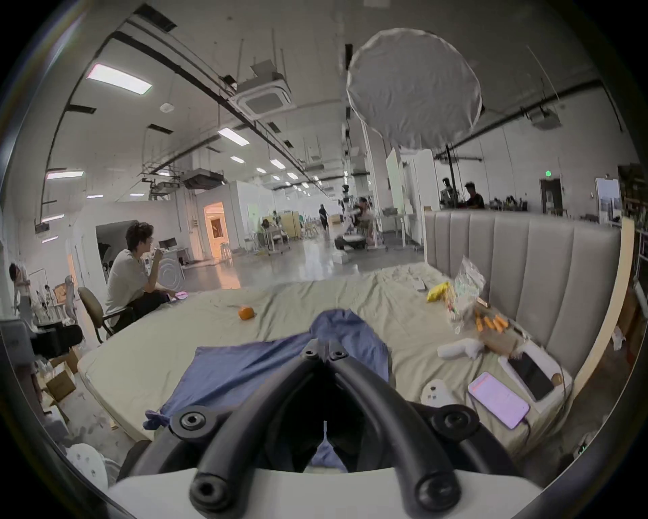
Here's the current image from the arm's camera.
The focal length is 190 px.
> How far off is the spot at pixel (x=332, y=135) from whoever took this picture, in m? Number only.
6.719
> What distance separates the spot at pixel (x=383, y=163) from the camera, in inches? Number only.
209.7
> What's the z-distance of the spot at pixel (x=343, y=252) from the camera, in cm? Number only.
349.9
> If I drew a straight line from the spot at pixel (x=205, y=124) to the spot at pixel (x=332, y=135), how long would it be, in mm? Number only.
4898
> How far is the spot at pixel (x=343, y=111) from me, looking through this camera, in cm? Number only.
569.9
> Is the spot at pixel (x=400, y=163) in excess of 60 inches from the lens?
yes
